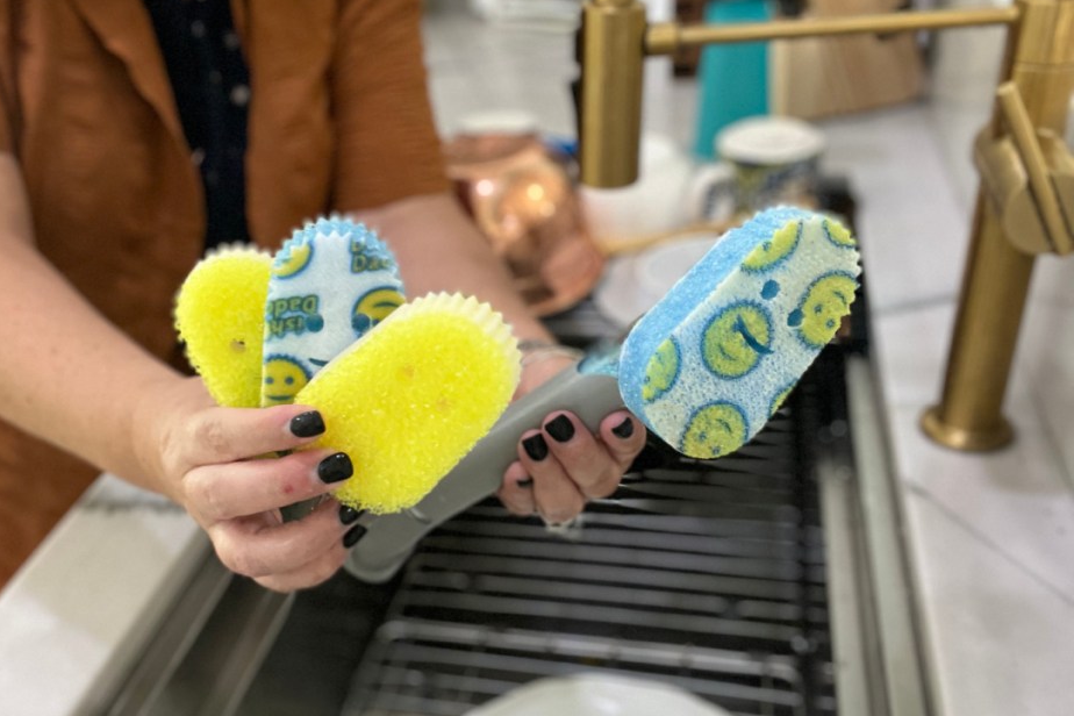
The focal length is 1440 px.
Looking at the picture, what's the actual width of the smiley face print sponge at (739, 331)? No need to be exact. Answer: 51mm.
I'd like to know which is nearer the camera: the copper mug at (528, 214) or the smiley face print sponge at (739, 331). Answer: The smiley face print sponge.
How wide is the yellow sponge at (414, 396), so I know how far to open the claw? No need to be exact. Answer: 53mm.
The gray plastic wand handle — depth? No need to be exact. Answer: 543mm.
